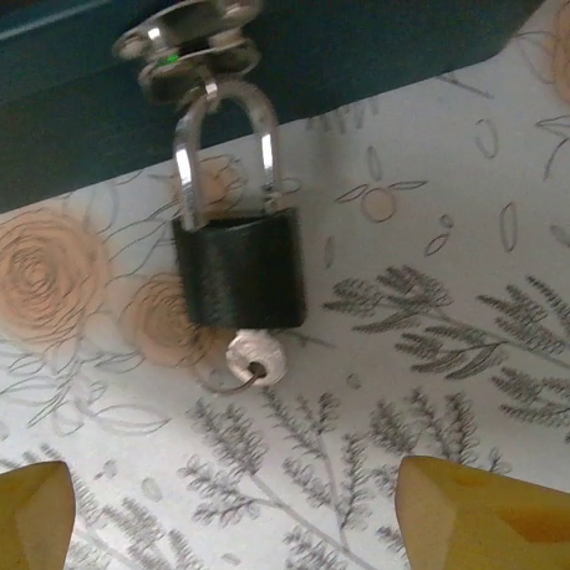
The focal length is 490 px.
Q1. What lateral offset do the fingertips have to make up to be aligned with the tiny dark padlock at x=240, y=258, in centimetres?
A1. The left-right offset of the tiny dark padlock at x=240, y=258 with respect to the end effector is 0.2 cm to the right.

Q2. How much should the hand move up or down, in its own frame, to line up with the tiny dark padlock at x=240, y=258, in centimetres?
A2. The up/down offset of the tiny dark padlock at x=240, y=258 from the tool axis, in the tool frame, is 3.3 cm up.

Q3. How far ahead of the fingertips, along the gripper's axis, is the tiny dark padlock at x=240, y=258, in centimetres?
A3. Only counting the approach direction, the tiny dark padlock at x=240, y=258 is forward of the fingertip plane by 3.6 cm.

